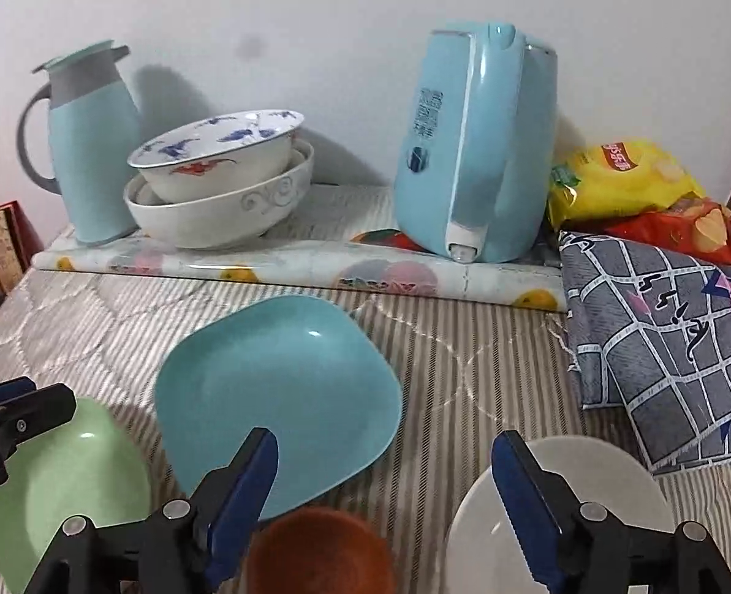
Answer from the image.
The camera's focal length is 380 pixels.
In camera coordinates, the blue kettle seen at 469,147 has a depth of 20.9 centimetres.
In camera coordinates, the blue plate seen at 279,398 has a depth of 23.3 centimetres.
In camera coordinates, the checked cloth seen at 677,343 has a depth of 21.2 centimetres.
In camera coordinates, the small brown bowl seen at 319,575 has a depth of 15.2 centimetres.
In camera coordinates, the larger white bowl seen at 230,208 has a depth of 28.3 centimetres.
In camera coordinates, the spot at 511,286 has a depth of 27.9 centimetres.
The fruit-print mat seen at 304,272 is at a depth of 30.1 centimetres.
